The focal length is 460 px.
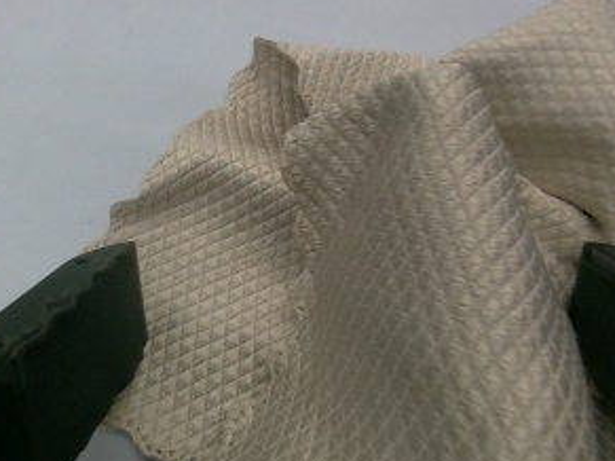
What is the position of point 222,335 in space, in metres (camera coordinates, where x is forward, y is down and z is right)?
(0.091, 0.021, -0.017)

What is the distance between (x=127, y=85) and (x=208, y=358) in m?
0.090

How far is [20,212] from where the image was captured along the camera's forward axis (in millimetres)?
118

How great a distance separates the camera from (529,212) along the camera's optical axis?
87mm

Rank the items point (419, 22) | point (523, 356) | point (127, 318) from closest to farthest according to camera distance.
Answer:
point (523, 356)
point (127, 318)
point (419, 22)

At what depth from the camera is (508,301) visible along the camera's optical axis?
6.6cm

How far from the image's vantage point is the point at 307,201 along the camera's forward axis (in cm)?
9.2

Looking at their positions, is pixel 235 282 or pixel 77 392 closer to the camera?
pixel 77 392

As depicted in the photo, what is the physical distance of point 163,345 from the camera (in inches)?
3.63

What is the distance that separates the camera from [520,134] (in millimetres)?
86

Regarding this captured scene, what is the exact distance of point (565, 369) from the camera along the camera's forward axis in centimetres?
6.4

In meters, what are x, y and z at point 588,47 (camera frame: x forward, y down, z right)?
(0.082, -0.033, 0.051)

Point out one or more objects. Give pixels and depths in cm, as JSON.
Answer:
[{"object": "cloth", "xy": [400, 246], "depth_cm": 7.3}]

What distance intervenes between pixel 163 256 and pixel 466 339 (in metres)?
0.063

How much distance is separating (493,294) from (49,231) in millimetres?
104

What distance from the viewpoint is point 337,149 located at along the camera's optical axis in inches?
3.43

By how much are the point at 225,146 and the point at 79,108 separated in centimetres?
5.9
